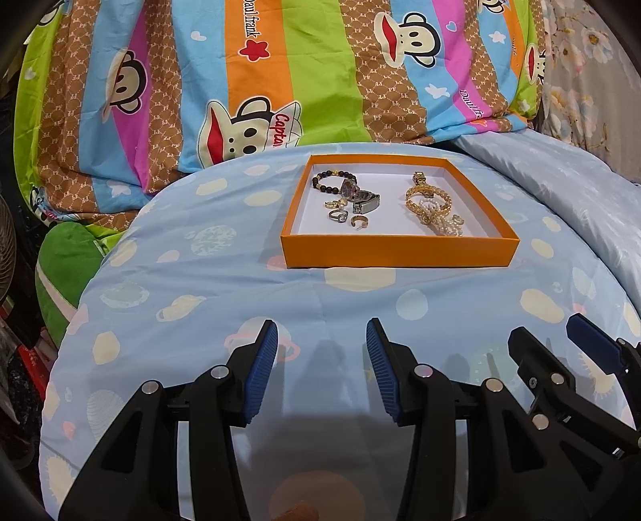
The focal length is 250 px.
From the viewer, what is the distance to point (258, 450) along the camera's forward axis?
102 millimetres

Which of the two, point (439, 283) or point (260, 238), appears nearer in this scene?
point (439, 283)

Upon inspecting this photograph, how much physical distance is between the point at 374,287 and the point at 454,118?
0.533 meters

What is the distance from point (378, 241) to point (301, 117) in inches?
15.31

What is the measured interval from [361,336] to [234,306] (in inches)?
3.76

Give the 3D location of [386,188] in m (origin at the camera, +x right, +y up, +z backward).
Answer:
(0.086, 0.095, -0.307)

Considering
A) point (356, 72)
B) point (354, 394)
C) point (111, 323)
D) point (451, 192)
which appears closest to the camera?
point (354, 394)

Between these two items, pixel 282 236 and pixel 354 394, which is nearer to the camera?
pixel 354 394

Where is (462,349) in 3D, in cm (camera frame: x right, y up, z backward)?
(9.4, -5.8, -13.6)

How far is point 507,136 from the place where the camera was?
487 mm

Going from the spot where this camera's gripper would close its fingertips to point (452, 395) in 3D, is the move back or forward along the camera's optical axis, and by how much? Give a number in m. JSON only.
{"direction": "back", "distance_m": 0.069}

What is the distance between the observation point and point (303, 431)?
11.0cm

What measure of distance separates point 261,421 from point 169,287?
0.149 m

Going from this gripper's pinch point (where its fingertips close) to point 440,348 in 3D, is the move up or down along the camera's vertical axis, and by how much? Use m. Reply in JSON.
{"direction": "down", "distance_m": 0.022}

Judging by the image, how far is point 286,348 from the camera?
0.151 meters

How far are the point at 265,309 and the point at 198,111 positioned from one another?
45.4 cm

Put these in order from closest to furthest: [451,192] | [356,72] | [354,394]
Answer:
[354,394]
[451,192]
[356,72]

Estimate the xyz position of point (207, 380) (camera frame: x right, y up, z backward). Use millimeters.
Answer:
(-38, -40, -70)

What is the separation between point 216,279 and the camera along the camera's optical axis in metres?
0.202

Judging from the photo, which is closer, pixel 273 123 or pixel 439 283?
pixel 439 283

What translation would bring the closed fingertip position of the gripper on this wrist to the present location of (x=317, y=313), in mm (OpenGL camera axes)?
(-2, -2, -39)

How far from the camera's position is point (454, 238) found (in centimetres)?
17.2

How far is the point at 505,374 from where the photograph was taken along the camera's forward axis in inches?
4.55

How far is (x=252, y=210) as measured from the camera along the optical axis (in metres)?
0.282

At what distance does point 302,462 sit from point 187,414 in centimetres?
7.2

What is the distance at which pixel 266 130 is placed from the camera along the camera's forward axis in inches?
17.31

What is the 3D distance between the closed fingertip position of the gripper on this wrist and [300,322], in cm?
3.8
